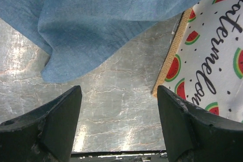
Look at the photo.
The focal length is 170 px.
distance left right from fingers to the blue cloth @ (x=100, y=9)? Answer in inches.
I'd say 0.7 in to the left.
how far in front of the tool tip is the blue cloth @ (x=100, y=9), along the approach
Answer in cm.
7.6 cm along the approach axis.
